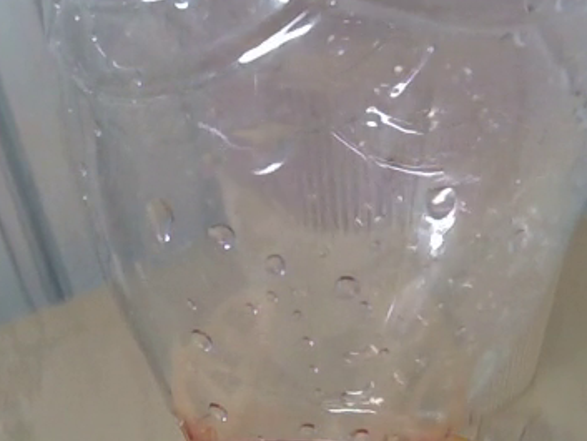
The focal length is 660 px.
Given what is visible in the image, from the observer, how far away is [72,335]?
0.615m

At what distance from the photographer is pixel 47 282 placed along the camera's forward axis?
2.355 ft

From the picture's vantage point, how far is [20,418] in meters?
0.529

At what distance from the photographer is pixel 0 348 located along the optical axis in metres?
0.608

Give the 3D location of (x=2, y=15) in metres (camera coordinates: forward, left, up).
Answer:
(0.591, 0.260, 0.183)

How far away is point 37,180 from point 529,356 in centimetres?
49.5

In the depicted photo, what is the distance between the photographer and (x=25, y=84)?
625 millimetres

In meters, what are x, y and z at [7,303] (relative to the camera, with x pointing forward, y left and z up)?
(0.706, 0.308, -0.090)

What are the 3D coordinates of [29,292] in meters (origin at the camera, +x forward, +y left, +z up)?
(0.713, 0.287, -0.078)

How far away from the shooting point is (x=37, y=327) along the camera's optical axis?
24.82 inches

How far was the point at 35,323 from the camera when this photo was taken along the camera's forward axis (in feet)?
2.087

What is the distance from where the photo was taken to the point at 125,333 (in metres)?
0.610

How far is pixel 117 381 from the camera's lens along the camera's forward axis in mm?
554
